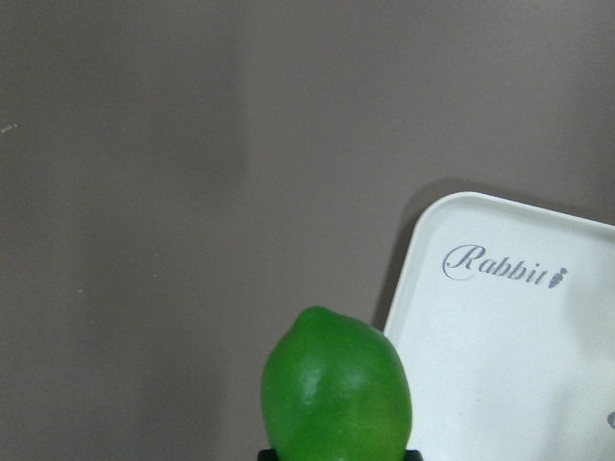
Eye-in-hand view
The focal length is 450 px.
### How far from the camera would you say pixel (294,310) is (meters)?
0.320 meters

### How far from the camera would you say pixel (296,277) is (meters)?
0.315 meters

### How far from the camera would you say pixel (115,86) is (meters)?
0.289 meters

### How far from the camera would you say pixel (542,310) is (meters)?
0.322 meters

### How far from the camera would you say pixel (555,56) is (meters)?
0.292 meters

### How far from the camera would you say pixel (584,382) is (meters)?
0.333 meters

